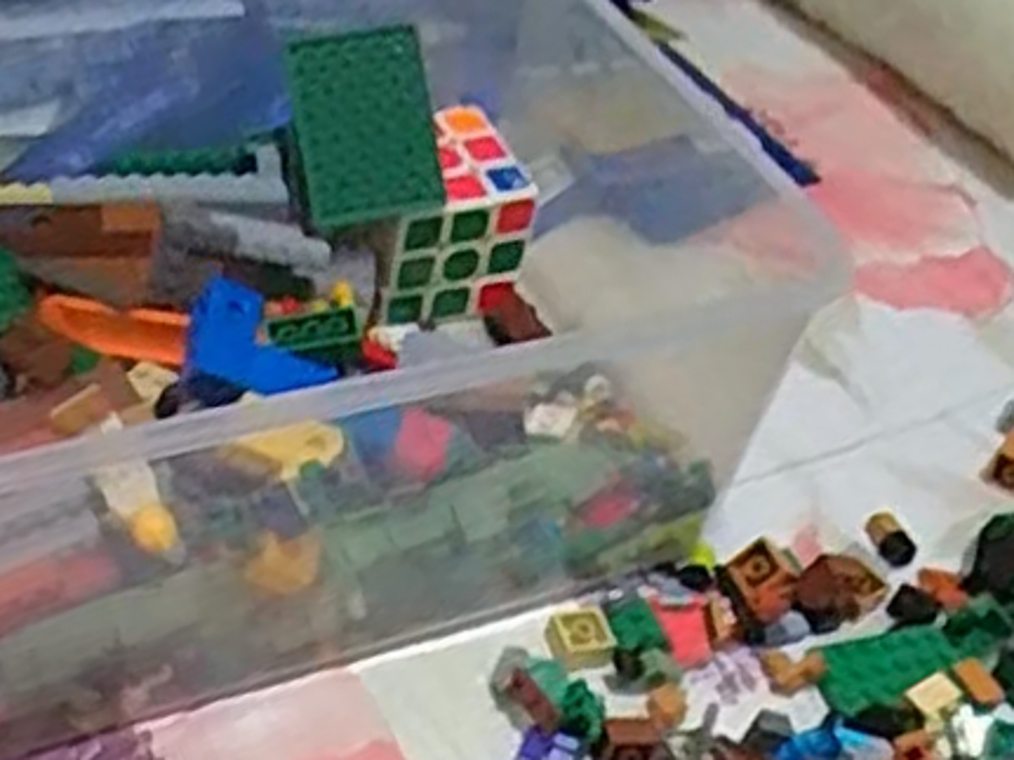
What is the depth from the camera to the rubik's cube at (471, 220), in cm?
57.3
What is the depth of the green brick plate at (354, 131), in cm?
52.9
